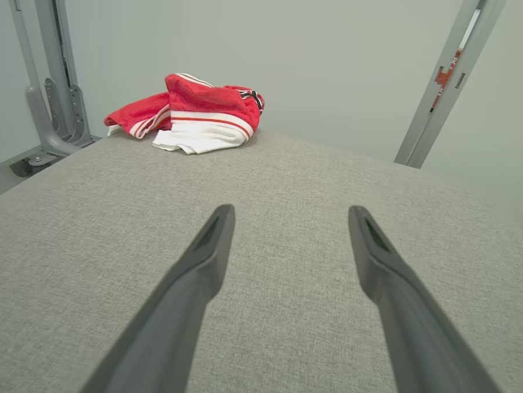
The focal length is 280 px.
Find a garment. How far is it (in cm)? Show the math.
Position in the image: (215, 111)
Edge pixels: (170, 110), (257, 128)
Size in the image = √((257 - 170)² + (128 - 110)²) = 89 px
Actual size ≈ 12.4 cm
Distance = focal length × actual size / size in the image = 280 × 12.4 / 89 = 39.0 cm
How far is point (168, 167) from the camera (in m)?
0.332
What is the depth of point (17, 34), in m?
0.654
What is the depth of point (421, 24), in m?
0.603
